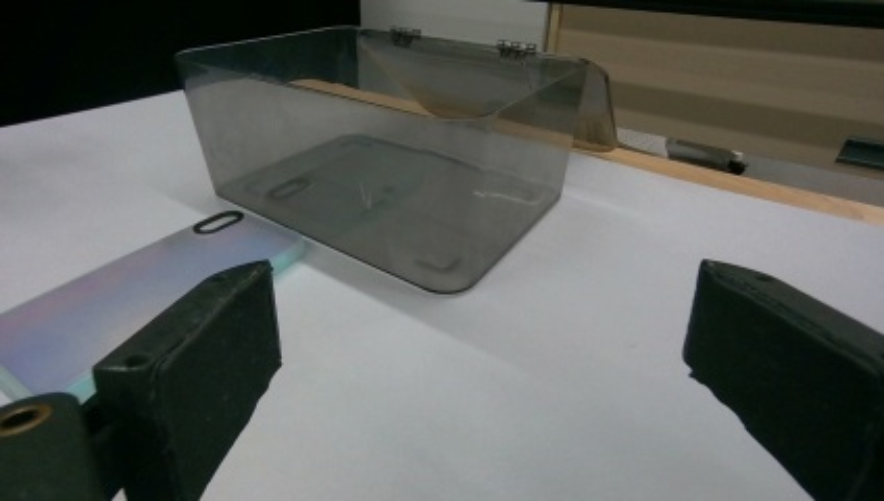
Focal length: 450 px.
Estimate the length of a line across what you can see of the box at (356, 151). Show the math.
Actual size ≈ 25.5 cm
Opposite edges: (196, 131), (564, 179)
Apparent size = sqrt((564 - 196)^2 + (179 - 131)^2) = 371 px
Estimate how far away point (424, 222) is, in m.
0.227
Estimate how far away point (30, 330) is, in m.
0.219
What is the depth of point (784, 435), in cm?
7.3
